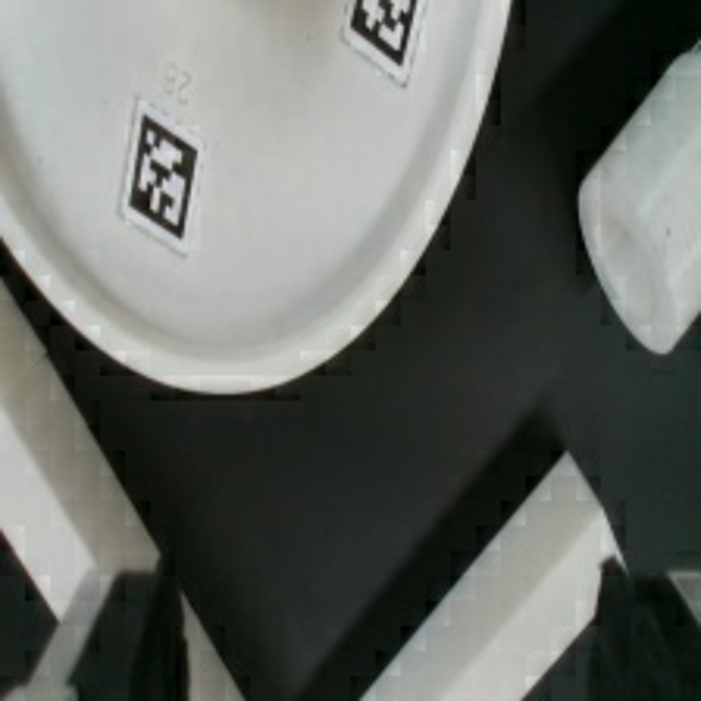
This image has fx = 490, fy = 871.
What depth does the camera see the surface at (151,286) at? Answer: 19 cm
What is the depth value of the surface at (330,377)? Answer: 20 cm
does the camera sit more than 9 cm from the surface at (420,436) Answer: yes
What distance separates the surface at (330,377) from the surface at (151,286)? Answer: 7 cm
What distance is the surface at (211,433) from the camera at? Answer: 20 cm
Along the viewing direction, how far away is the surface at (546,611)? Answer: 19 cm
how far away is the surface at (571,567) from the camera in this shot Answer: 19 cm
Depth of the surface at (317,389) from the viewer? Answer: 20 cm
